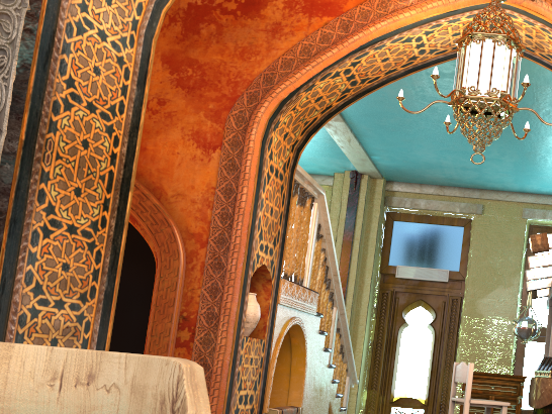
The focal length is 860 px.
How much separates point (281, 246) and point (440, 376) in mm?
7114

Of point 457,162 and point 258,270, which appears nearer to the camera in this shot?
point 258,270

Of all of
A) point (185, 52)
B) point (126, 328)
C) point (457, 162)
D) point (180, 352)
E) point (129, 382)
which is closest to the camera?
point (129, 382)

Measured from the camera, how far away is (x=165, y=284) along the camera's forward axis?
297 inches

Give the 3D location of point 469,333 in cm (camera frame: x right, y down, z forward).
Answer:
(321, 213, 1433)

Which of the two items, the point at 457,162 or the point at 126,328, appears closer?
the point at 126,328

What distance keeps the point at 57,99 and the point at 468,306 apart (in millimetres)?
10825

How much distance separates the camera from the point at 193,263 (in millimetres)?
7540

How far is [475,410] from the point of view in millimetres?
13547

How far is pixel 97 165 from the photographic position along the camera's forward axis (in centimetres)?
511

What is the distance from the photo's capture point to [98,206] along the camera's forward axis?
515cm

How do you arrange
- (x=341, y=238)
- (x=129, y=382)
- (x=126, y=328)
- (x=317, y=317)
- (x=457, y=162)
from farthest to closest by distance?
(x=341, y=238), (x=457, y=162), (x=317, y=317), (x=126, y=328), (x=129, y=382)

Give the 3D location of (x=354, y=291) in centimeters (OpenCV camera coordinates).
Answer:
(127, 138, 1446)

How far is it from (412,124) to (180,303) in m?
5.16

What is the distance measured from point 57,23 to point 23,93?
0.42m

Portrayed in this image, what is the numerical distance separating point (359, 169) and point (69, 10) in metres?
9.96

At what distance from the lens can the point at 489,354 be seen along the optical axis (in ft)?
46.5

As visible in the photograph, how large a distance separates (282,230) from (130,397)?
6787mm

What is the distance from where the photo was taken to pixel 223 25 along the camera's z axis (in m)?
7.88

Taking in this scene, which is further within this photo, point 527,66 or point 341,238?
point 341,238

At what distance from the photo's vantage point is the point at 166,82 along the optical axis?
7.92 m

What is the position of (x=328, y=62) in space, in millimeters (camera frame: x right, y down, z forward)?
(423, -1210, 7548)

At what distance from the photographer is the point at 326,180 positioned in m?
15.5
